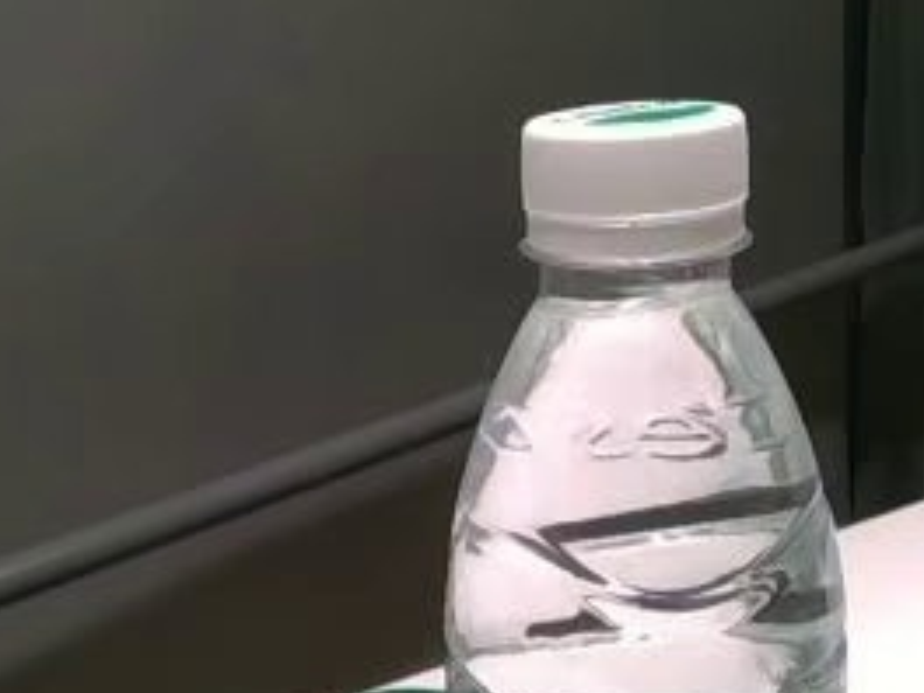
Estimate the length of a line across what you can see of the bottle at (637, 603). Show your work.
Real size ≈ 5.9 cm
Endpoints: (446, 603), (845, 603)
Size in the image = 845 − 446 = 399 px
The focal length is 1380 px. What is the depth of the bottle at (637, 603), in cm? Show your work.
Distance = focal length × real size / size in the image = 1380 × 5.9 / 399 = 20.4 cm
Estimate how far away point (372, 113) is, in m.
1.01
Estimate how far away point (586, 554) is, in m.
0.20
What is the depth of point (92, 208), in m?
0.90
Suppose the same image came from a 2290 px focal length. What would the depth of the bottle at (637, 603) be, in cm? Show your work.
Distance = focal length × real size / size in the image = 2290 × 5.9 / 399 = 33.9 cm
